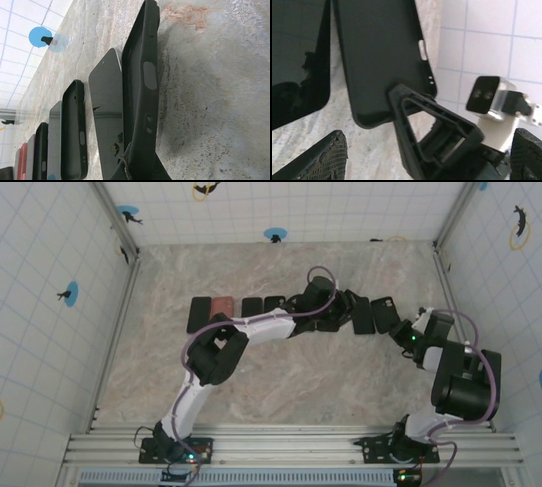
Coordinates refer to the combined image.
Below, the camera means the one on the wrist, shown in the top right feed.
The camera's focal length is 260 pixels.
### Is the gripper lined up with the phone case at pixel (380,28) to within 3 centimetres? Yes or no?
no

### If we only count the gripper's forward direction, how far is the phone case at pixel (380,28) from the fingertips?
about 13.5 centimetres

